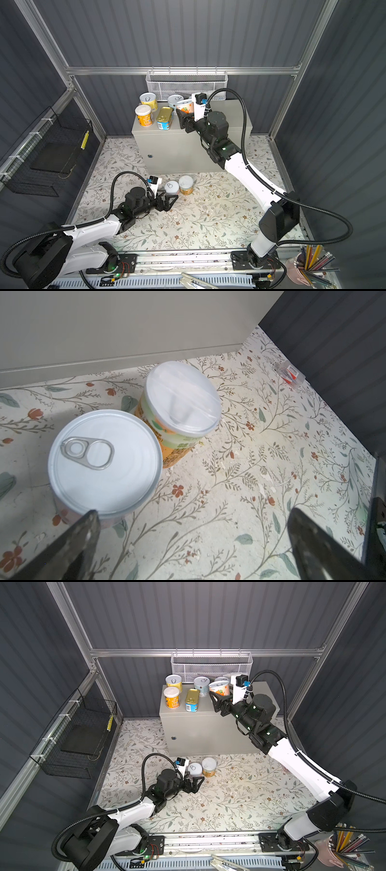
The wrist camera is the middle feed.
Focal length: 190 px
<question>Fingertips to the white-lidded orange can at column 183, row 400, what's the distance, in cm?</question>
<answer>About 9.3 cm</answer>
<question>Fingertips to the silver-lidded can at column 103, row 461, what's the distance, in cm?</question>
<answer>About 7.6 cm</answer>
